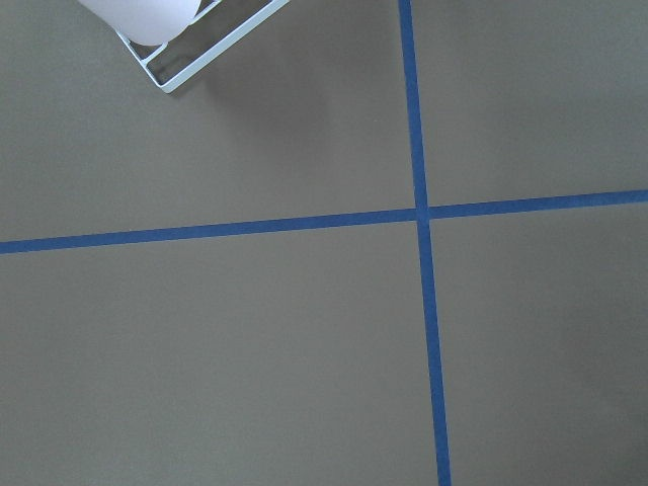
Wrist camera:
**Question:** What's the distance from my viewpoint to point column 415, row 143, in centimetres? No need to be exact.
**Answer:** 38 cm from the camera.

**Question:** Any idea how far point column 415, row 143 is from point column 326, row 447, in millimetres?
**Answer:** It comes to 259 mm.

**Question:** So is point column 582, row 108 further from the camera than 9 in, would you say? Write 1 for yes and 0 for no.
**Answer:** 1

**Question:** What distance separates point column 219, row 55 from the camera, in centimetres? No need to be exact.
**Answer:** 40 cm from the camera.

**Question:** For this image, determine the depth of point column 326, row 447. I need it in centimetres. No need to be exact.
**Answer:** Roughly 39 cm.

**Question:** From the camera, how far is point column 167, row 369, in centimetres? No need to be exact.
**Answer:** Maybe 40 cm.

